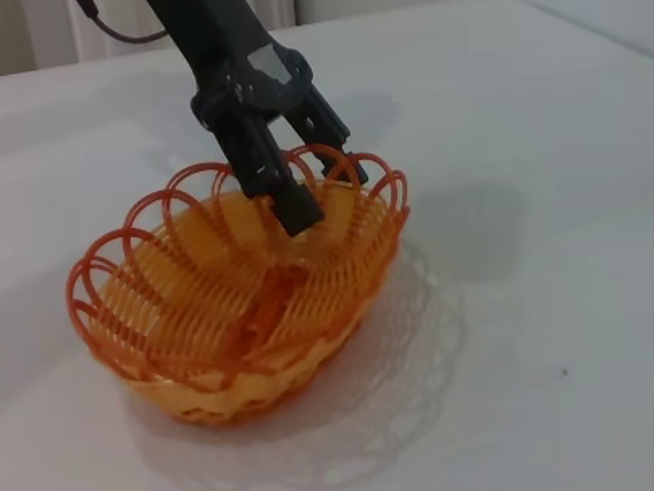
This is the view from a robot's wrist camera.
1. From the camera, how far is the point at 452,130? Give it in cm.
59.6 centimeters
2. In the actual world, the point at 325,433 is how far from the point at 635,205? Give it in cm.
22.5 centimeters
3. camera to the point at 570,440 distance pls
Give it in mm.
344 millimeters
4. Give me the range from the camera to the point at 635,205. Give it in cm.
49.3 centimeters
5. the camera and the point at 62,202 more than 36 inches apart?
nope
